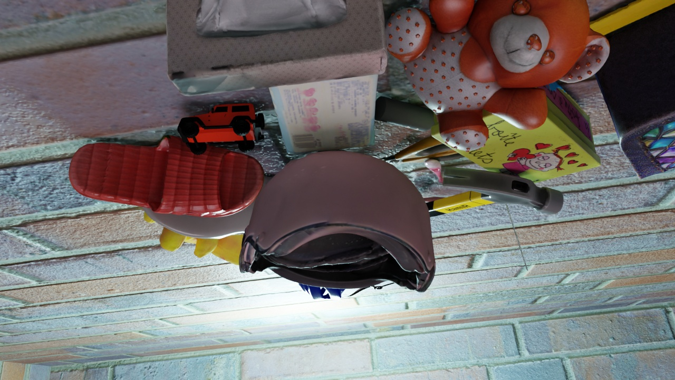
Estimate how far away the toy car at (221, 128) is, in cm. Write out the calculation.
Edges: (177, 130), (265, 124)
True size across the line of sight: about 10.6 cm
Size in pixels = sqrt((265 - 177)^2 + (130 - 124)^2) = 88 px
Focal length: about 480 px
Distance = focal length * true size / size in pixels = 480 * 10.6 / 88 = 57.8 cm
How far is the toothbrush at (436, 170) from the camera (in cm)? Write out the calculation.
Edges: (425, 160), (443, 181)
True size across the line of sight: about 4.3 cm
Size in pixels = sqrt((443 - 425)^2 + (181 - 160)^2) = 28 px
Distance = focal length * true size / size in pixels = 480 * 4.3 / 28 = 73.7 cm
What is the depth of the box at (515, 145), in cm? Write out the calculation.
Edges: (456, 151), (588, 117)
True size across the line of sight: about 17.0 cm
Size in pixels = sqrt((588 - 456)^2 + (151 - 117)^2) = 136 px
Distance = focal length * true size / size in pixels = 480 * 17.0 / 136 = 60.0 cm
